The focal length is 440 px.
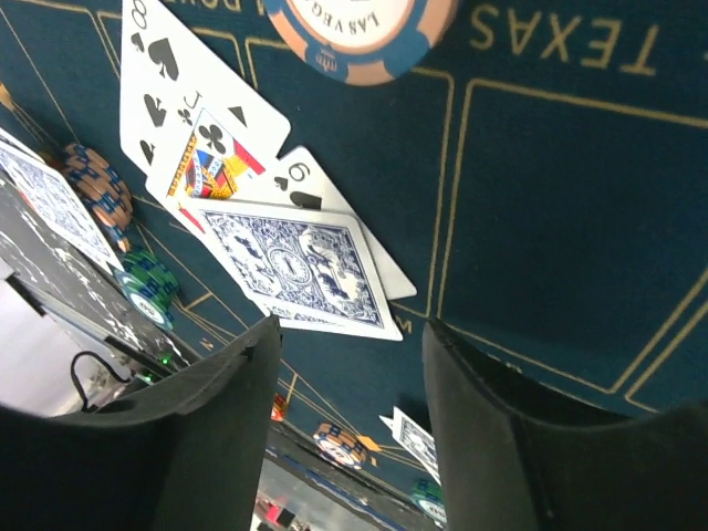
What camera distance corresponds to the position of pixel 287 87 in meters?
0.12

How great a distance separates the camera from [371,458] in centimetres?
31.0

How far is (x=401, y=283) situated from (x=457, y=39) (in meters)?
0.08

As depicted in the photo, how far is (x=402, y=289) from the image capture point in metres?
0.15

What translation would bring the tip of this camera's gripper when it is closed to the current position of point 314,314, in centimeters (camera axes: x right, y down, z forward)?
(-1.7, 0.1, 5.1)

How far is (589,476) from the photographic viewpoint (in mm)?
50

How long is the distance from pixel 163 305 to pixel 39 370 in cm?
66.2

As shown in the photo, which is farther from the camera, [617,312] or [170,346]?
[170,346]

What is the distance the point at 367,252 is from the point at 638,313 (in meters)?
0.08

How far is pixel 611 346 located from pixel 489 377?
0.05 metres

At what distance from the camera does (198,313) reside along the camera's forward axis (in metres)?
0.29

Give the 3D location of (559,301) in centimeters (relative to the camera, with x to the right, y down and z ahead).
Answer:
(5.7, 0.9, 12.0)

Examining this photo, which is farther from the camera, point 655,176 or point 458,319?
point 458,319

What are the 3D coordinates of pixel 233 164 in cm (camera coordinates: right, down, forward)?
(-4.3, -3.8, 15.5)

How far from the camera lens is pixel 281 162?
0.462 feet

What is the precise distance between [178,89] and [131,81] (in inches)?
1.01

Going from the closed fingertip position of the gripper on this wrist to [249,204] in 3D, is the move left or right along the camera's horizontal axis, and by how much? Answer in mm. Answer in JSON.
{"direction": "left", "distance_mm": 39}

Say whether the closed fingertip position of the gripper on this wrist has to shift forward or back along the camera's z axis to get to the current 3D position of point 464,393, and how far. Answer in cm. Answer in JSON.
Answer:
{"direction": "back", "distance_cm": 5.4}

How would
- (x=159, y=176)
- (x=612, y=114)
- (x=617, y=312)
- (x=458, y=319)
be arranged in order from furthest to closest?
(x=159, y=176), (x=458, y=319), (x=617, y=312), (x=612, y=114)

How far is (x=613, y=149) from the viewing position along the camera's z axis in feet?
0.28

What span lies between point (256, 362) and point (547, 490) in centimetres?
7.7

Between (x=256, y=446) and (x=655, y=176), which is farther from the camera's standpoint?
(x=256, y=446)

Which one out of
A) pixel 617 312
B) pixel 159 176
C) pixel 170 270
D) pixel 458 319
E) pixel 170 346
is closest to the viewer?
pixel 617 312

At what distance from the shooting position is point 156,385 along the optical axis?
89 mm

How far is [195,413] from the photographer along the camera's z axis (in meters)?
0.07

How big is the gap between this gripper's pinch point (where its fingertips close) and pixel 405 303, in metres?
0.02

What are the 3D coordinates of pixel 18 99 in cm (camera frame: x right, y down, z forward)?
(-16.6, -8.4, 21.1)
